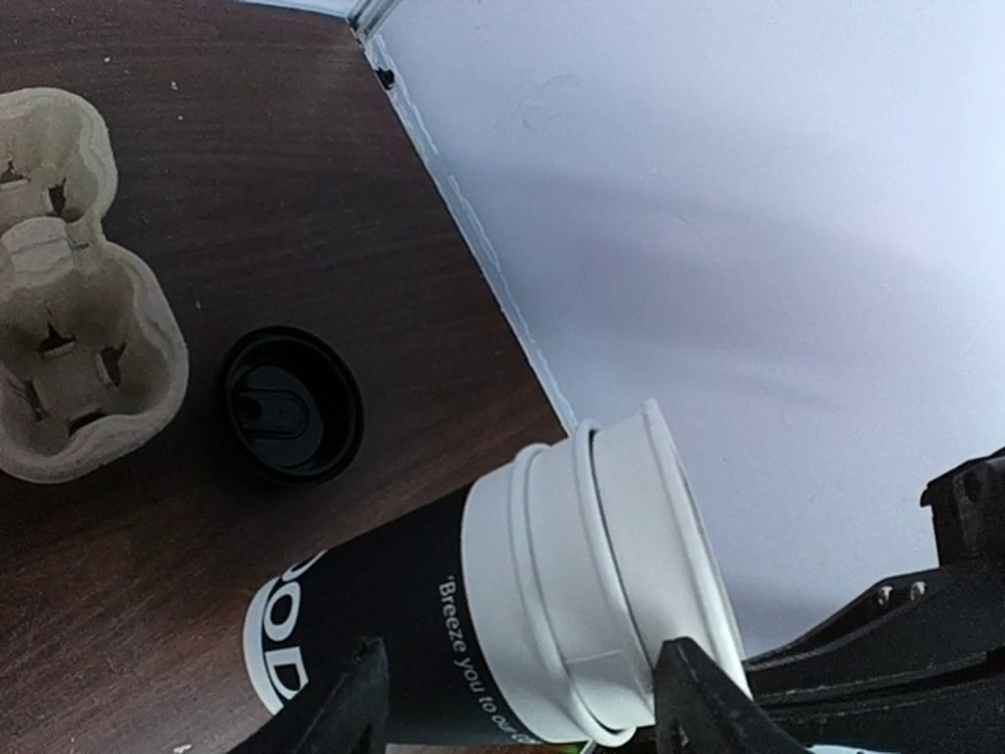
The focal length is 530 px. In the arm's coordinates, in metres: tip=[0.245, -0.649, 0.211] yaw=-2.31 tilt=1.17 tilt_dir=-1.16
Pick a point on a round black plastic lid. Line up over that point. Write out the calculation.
Round black plastic lid: at (291, 401)
Where the gripper would land: (456, 668)
Gap right in the picture ≈ -0.004 m
Gap up in the picture ≈ 0.140 m
Picture right, in the arm's axes = (cos(yaw), sin(yaw)) = (cos(-2.31), sin(-2.31)) = (-0.674, -0.739)
Picture up, in the arm's axes = (-sin(yaw), cos(yaw)) = (0.739, -0.674)
Move = gap right × picture right + gap up × picture up = -0.004 × (-0.674, -0.739) + 0.140 × (0.739, -0.674) = (0.106, -0.091) m
Target = tip + move = (0.245, -0.649) + (0.106, -0.091) = (0.351, -0.740) m
Length of the move = √(0.106² + (-0.091)²) = 0.140 m
Lined up before moving (within 0.02 m)? 0.140 ≥ 0.02, so no
